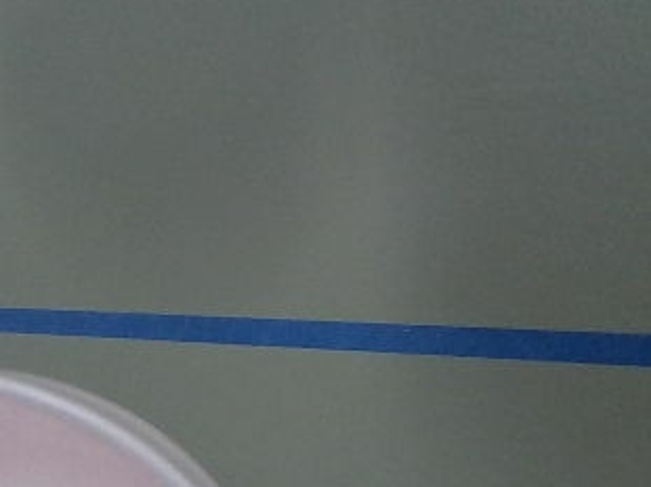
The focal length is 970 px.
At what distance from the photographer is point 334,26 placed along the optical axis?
0.327m

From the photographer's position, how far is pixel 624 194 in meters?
0.306

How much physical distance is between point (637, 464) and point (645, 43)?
0.422 feet

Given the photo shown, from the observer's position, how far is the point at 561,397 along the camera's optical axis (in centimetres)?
31.7

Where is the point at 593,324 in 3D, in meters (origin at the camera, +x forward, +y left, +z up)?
(0.312, -0.082, -0.025)

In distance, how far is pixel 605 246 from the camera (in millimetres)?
309

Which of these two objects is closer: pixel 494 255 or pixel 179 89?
pixel 494 255

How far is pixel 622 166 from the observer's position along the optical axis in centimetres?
30.5

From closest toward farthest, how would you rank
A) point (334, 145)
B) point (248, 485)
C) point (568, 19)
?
point (568, 19)
point (334, 145)
point (248, 485)

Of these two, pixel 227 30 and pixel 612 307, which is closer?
pixel 612 307

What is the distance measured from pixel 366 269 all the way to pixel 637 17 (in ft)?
0.376

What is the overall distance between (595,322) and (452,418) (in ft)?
0.183

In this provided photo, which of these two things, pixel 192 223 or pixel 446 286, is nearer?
pixel 446 286

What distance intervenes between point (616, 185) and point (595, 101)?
0.087 feet

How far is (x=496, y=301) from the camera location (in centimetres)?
32.0

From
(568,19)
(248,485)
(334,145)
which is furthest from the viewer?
(248,485)

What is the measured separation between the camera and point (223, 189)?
1.133 feet

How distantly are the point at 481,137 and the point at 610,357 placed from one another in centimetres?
7.9

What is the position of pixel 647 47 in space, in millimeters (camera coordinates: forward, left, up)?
(300, -95, 59)

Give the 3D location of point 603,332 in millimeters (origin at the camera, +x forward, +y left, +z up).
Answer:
(311, -85, -27)

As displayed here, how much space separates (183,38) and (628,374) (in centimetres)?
18.6

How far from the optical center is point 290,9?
1.088 ft

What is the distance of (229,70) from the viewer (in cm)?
34.0
